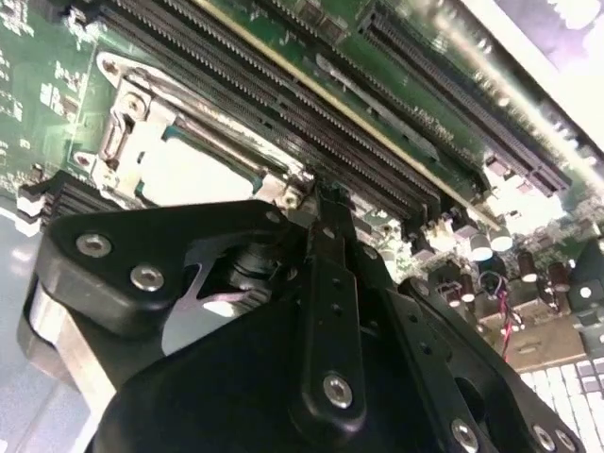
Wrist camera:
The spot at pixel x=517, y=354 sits 175 millimetres from the camera.
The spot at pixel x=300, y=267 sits 101 millimetres from the camera.
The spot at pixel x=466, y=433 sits 64 millimetres from the camera.
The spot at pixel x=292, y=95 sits 126 millimetres from the camera.
